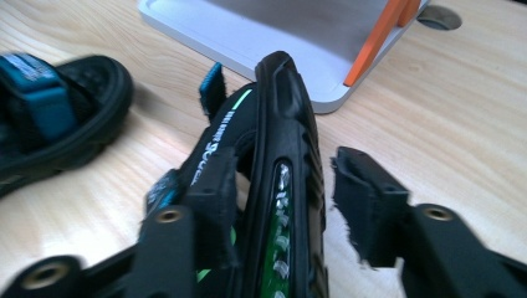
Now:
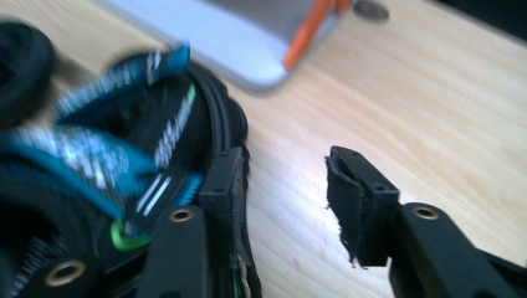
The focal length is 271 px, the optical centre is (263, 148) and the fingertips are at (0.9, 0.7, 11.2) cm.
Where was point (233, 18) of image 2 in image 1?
[293, 40]
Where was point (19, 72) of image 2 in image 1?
[103, 101]
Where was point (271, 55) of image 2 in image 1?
[333, 75]
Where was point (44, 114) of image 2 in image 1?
[125, 143]
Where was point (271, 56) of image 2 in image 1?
[333, 76]
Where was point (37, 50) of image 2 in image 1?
[119, 81]
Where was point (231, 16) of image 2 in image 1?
[292, 39]
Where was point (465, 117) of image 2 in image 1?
out of view
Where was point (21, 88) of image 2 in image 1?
[105, 116]
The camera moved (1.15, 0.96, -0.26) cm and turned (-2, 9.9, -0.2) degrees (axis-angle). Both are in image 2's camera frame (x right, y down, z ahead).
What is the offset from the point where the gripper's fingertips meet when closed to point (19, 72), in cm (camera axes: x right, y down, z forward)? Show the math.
In image 1: (103, 101)
Lens distortion: small, but the point shifts too little to triangulate reliably
Depth by eye: about 16.5 cm
Right of the camera: about -15.0 cm
Down from the camera: about -4.7 cm
From the fingertips = (right, down, depth) - fingertips = (-15.0, -4.7, 16.5) - (0.9, 0.7, 11.2) = (-15.9, -5.4, 5.3) cm
Is that point where the fingertips would close? no
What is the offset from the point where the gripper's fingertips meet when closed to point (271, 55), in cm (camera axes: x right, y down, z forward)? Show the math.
In image 1: (333, 75)
Lens distortion: small
Without the rotation = (333, 75) rotated by (2, -9.9, 0.2) degrees = (285, 67)
Disparity in x = 285 - 271 = 14 px
Pixels from centre = 285 - 263 = 22 px
Depth = (focal length * move right - pixels from centre * move ahead) / disparity = (271 * 1.15 - 22 * (-0.26)) / 14 = (311.65 - (-5.72)) / 14 = 317.37 / 14 = 22.7 cm
Right of the camera = (x - centre x) * depth / focal length = (271 - 263) * 22.7 / 271 = 0.7 cm
Down from the camera = (y - centre y) * depth / focal length = (55 - 148) * 22.7 / 271 = -7.8 cm
From the fingertips = (right, down, depth) - fingertips = (0.7, -7.8, 22.7) - (0.9, 0.7, 11.2) = (-0.2, -8.5, 11.5) cm
Is that point where the fingertips would close? no
